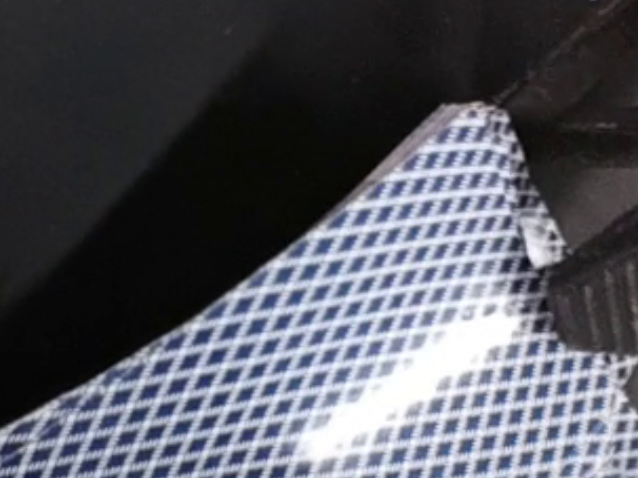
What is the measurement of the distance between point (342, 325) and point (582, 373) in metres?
0.045

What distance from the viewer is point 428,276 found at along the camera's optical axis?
0.111 m

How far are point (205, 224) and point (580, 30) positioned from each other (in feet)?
0.283

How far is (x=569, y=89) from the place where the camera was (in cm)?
14.4

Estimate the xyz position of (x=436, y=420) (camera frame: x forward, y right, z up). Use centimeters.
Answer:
(10.6, 1.8, -2.7)

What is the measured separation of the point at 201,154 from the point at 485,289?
0.166 feet

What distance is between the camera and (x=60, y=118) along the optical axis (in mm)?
99

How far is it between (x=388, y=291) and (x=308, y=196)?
1.00 inches

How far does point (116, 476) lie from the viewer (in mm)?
91

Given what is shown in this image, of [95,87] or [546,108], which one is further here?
[546,108]

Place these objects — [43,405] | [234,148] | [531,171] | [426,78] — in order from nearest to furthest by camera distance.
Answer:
[43,405]
[234,148]
[426,78]
[531,171]

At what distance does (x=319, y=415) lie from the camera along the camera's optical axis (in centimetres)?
10.0

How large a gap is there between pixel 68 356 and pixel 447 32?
0.101 m

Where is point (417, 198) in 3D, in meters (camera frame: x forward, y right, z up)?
(0.115, 0.016, 0.006)

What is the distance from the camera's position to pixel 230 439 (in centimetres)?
9.7

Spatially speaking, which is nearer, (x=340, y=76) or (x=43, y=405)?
(x=43, y=405)

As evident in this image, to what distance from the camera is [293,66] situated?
0.124 m

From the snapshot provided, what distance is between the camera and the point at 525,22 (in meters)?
0.165

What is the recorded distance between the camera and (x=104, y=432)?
3.61 inches

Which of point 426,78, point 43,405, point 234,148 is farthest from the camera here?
point 426,78

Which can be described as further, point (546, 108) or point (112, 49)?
point (546, 108)

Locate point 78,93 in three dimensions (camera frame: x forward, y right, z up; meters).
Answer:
(0.101, -0.035, 0.022)
